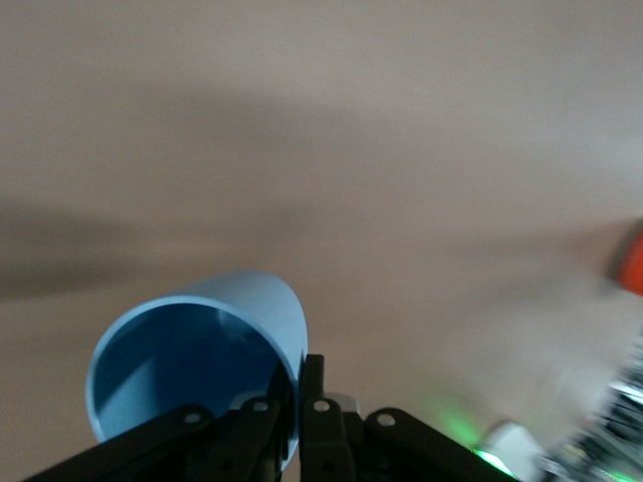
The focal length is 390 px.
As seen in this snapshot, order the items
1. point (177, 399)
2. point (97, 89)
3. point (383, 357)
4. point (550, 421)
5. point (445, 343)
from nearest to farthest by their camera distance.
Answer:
point (177, 399) < point (97, 89) < point (383, 357) < point (445, 343) < point (550, 421)

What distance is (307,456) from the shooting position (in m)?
0.091

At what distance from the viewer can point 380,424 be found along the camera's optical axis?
0.359ft

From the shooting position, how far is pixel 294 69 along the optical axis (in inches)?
12.90

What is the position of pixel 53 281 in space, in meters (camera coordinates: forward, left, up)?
(0.295, 0.207, -0.028)

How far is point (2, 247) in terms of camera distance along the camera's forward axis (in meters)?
0.270

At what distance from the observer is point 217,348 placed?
21.8cm

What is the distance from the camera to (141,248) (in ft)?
1.049

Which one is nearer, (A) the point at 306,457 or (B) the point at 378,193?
(A) the point at 306,457

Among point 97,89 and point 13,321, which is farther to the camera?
point 13,321

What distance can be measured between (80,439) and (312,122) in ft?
1.194

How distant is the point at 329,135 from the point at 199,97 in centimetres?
12.3

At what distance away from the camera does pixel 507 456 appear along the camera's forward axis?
851mm

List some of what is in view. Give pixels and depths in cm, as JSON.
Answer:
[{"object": "cup", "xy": [206, 345], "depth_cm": 21.1}]

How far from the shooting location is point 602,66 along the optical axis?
55.7cm

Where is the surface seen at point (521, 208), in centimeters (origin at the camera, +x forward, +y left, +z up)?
(59.2, -30.2, 5.7)

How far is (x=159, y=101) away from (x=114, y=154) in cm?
5.1

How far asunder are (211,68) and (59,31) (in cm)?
9.5
